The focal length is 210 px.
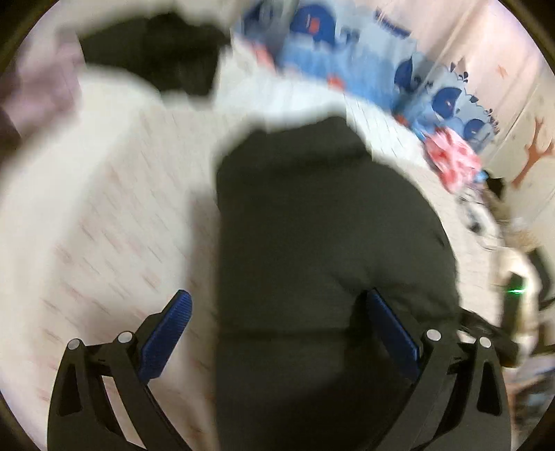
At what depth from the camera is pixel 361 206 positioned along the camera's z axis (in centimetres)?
11.1

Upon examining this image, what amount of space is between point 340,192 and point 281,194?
0.035 m

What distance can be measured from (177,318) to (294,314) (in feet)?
0.189

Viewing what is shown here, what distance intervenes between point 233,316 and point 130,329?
145 millimetres

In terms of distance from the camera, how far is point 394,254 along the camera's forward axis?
10.2cm

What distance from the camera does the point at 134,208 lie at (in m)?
0.237

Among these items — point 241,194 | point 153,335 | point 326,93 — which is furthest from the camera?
point 326,93

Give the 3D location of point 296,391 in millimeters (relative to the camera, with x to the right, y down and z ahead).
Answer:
(8, 68, 73)

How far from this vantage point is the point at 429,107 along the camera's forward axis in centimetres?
70.8

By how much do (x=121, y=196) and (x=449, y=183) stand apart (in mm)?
1034

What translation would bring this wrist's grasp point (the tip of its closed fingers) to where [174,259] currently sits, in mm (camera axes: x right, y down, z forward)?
(-117, -4, 92)

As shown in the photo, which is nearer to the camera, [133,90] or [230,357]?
[230,357]

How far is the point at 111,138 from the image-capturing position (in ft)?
0.777

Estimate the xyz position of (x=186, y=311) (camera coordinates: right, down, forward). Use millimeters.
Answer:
(-49, 43, 102)

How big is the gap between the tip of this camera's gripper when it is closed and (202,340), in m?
0.114

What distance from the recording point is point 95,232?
184mm

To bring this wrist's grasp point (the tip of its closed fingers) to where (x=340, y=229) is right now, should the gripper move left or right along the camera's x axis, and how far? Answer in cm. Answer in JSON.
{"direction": "right", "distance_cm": 3.2}

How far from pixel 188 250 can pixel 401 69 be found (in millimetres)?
1198

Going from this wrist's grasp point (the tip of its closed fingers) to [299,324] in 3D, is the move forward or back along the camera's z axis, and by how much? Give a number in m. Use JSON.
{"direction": "back", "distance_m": 0.039}

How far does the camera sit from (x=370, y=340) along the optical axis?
0.276 feet

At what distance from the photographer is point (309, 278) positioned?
0.323 ft

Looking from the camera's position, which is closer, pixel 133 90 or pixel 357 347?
pixel 357 347

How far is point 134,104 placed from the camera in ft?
1.009

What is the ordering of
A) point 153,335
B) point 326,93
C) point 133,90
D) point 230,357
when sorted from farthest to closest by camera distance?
point 326,93 → point 133,90 → point 230,357 → point 153,335

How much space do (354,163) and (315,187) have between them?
3.3cm

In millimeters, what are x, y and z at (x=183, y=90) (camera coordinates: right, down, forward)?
(-240, -361, 417)

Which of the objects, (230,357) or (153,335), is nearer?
(153,335)
